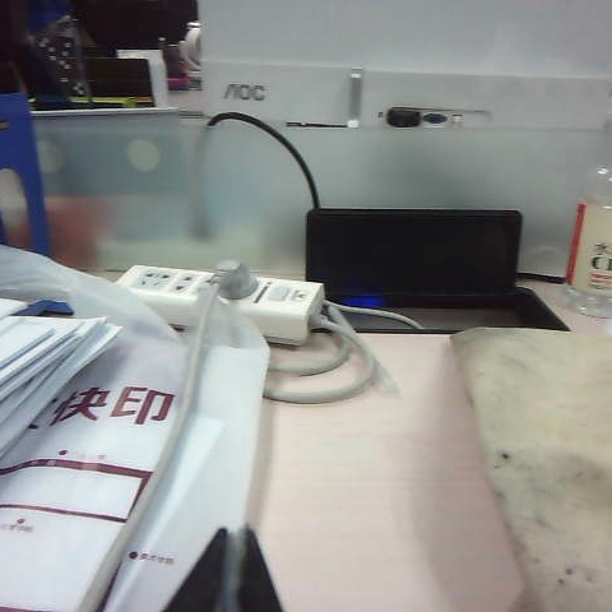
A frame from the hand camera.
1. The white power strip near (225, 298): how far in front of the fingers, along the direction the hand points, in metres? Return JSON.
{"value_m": 0.398}
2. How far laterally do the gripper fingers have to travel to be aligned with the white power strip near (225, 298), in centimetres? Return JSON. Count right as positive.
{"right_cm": -5.5}
